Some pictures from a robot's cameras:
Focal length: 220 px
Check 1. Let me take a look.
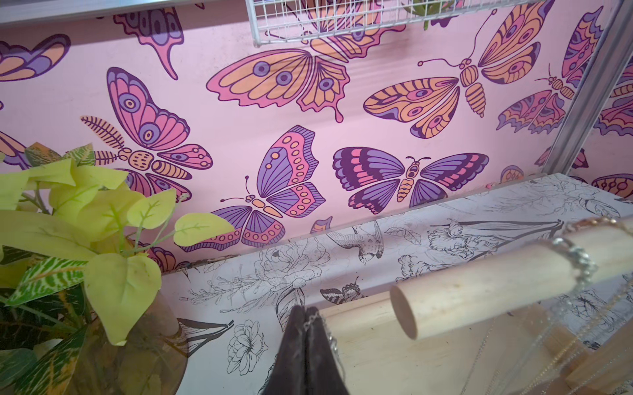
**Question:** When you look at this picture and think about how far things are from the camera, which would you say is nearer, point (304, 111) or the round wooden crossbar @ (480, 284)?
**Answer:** The round wooden crossbar @ (480, 284)

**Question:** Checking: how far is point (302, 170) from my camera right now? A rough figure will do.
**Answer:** 420 millimeters

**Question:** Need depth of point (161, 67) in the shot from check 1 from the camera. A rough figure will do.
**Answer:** 313 millimeters

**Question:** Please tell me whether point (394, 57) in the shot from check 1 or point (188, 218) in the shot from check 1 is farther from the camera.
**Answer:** Point (394, 57) in the shot from check 1

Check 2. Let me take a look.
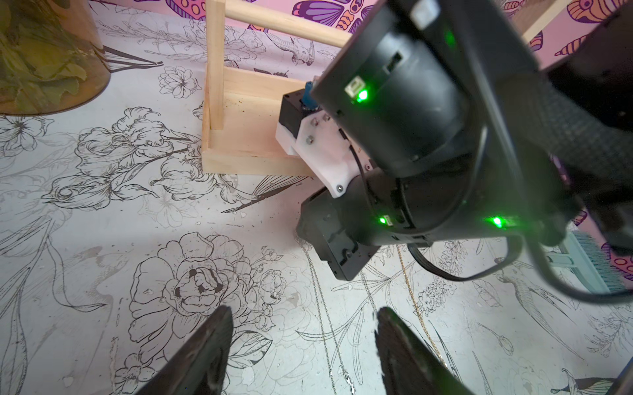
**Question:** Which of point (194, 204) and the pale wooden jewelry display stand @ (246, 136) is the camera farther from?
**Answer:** The pale wooden jewelry display stand @ (246, 136)

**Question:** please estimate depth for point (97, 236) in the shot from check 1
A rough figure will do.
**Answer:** 186 millimeters

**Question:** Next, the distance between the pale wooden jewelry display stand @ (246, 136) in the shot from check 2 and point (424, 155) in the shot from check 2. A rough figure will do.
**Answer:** 264 millimeters

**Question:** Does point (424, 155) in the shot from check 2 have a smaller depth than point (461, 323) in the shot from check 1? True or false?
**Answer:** False

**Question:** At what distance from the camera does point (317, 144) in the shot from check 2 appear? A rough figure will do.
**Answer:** 185 millimeters

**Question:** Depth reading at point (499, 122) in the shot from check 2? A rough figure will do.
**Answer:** 79 millimeters

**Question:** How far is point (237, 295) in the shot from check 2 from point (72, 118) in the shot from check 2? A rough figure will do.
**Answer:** 266 millimeters

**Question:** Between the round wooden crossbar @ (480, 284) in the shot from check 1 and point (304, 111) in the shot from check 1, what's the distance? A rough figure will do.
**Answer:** 344 millimeters

